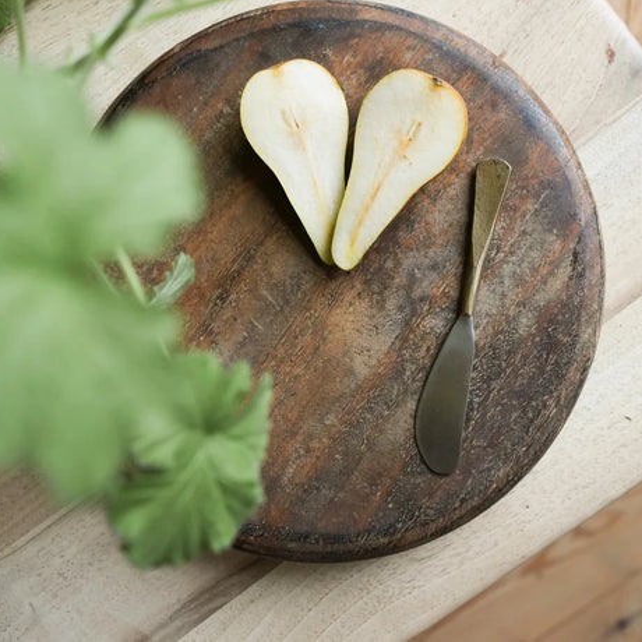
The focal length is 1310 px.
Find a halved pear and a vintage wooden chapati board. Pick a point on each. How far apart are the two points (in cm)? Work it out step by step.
Halved pear: at (302, 140), depth ~ 62.8 cm
Vintage wooden chapati board: at (391, 290), depth ~ 64.6 cm
Offset in the image plane ~ 8.4 cm
Depth offset = 64.6 - 62.8 = 1.8 cm
Straight-line distance = sqrt(offset in the image plane**2 + depth offset**2) = sqrt(8.4**2 + 1.8**2) = 8.6 cm
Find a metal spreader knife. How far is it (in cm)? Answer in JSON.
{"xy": [461, 338], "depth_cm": 64.4}
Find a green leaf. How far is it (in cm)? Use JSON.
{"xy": [196, 465], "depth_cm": 48.8}
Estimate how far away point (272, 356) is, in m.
0.643
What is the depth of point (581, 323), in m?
0.652
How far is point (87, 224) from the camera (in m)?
0.416
